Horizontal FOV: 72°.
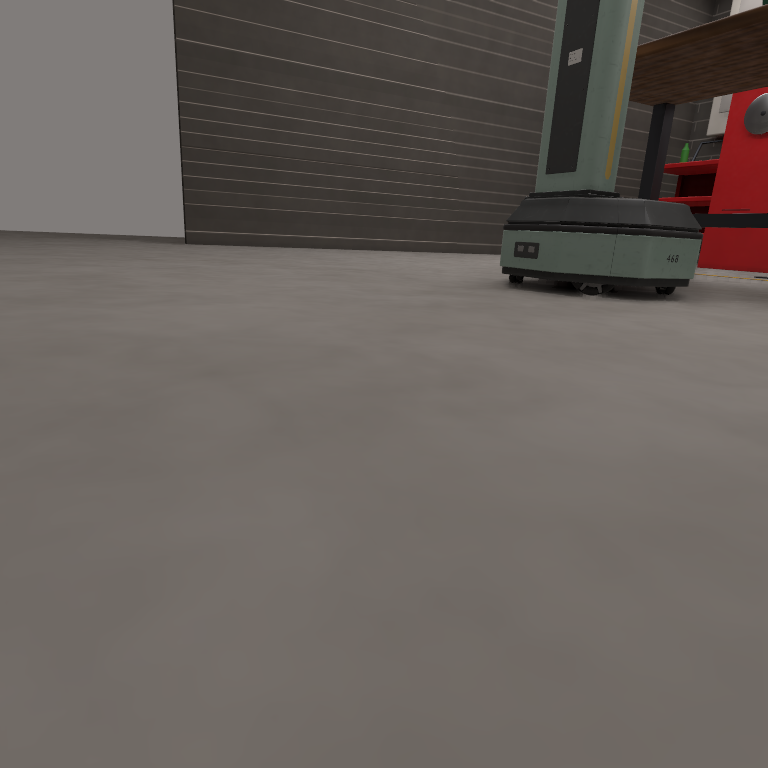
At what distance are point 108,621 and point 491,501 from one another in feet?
0.603

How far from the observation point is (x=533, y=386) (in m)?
0.513

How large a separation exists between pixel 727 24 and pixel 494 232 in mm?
3264

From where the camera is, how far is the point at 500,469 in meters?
0.324

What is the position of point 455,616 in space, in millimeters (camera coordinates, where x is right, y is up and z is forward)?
(27, -86, 196)

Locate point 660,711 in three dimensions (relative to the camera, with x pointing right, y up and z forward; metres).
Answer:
(0.084, -0.099, 0.160)

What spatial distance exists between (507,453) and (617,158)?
4.496ft

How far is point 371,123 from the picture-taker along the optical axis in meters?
4.061

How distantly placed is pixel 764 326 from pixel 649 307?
257 mm

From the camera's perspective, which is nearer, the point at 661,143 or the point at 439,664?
the point at 439,664

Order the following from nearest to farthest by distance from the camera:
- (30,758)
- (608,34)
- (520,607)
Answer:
1. (30,758)
2. (520,607)
3. (608,34)

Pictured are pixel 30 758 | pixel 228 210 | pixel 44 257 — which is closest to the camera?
pixel 30 758

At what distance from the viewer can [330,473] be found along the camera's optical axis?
30.7 cm

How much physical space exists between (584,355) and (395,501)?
470 mm

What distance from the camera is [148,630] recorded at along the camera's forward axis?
182 mm

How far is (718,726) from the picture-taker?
156 millimetres

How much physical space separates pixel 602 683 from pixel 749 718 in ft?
0.137

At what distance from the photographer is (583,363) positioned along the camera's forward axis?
622 millimetres

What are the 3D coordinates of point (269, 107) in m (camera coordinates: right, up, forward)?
(-0.800, 1.932, 3.698)

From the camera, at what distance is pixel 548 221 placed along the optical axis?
1.440 metres

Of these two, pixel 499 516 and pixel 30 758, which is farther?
pixel 499 516

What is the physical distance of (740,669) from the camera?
0.178m

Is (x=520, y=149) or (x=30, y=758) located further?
(x=520, y=149)
